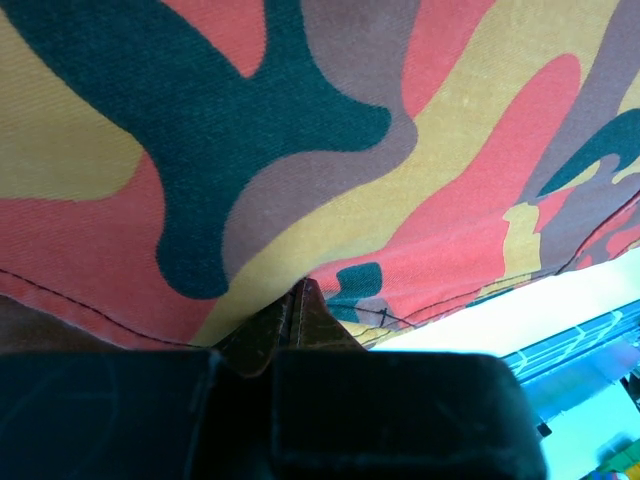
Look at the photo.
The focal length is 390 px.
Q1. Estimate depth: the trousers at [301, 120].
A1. 0.094 meters

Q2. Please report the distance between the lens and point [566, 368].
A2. 0.563 meters

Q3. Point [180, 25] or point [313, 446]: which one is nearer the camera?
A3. Point [313, 446]

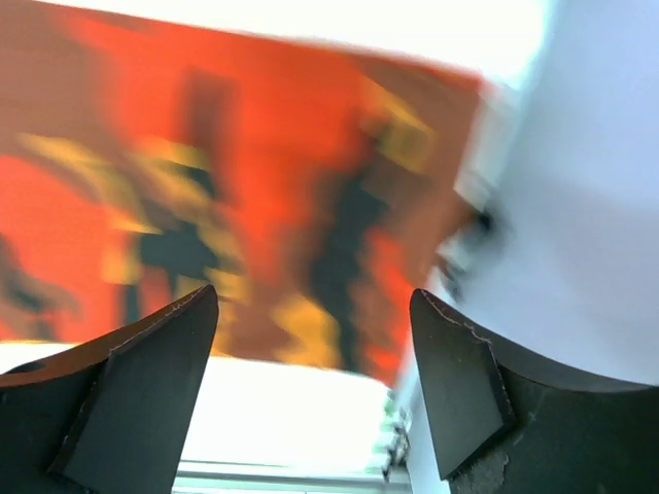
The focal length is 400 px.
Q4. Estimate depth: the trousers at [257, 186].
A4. 0.216 meters

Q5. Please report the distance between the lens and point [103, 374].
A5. 0.074 meters

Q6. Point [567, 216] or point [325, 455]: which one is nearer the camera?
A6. Point [567, 216]

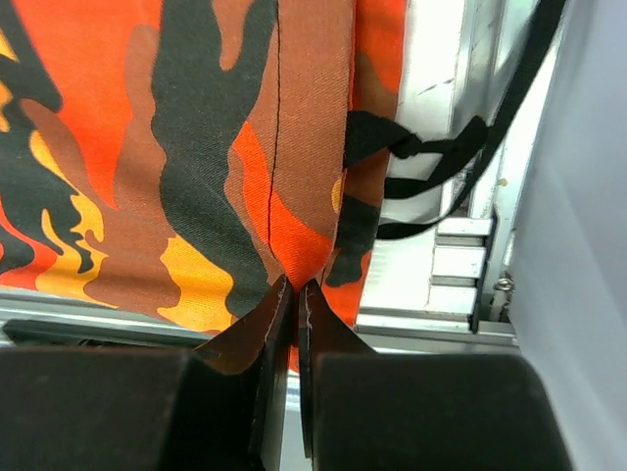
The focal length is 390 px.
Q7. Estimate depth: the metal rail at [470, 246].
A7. 0.202 meters

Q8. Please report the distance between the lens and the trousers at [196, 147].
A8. 0.145 meters

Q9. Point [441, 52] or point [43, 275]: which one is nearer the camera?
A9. Point [441, 52]

